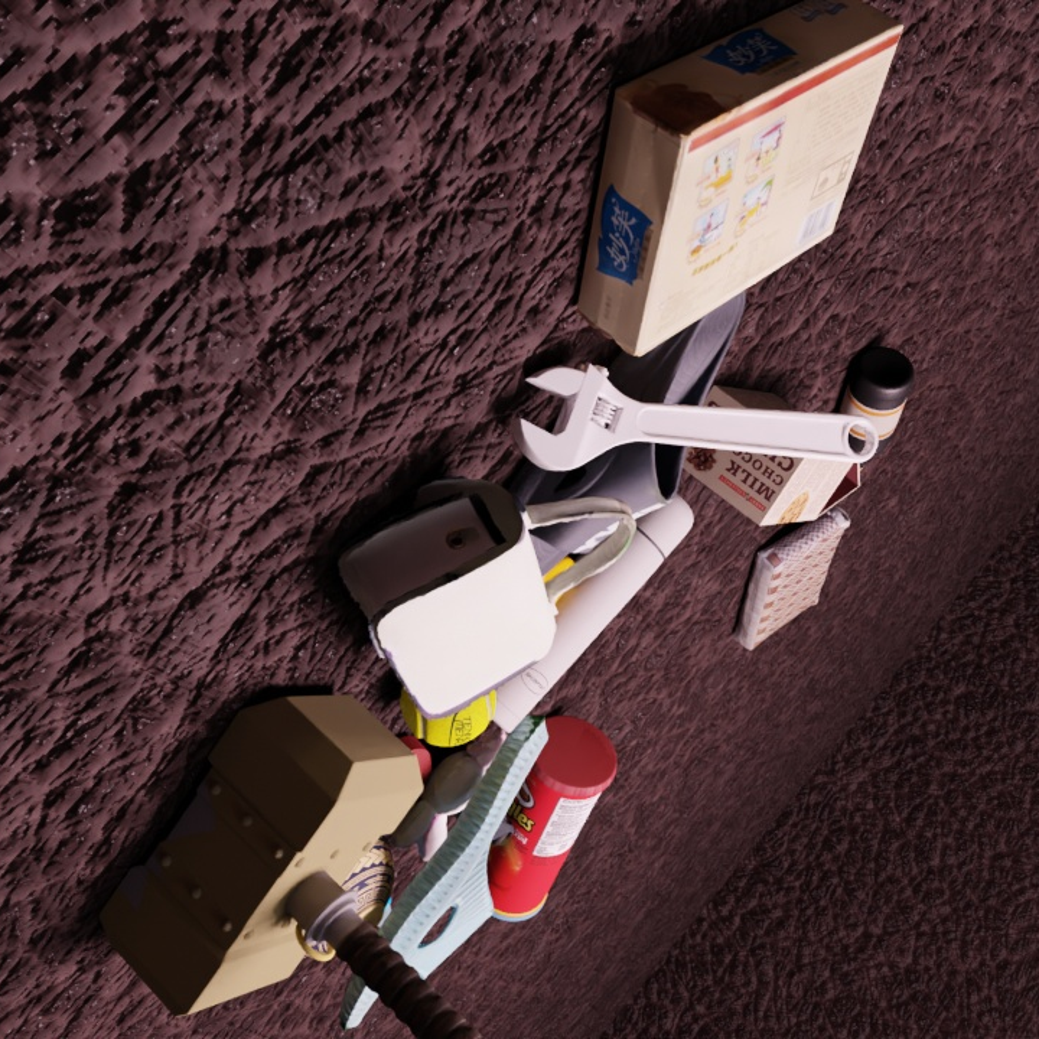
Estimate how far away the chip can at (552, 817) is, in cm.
125.9
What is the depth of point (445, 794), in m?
1.065
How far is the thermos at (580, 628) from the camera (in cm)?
102.6
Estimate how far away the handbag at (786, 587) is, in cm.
152.9
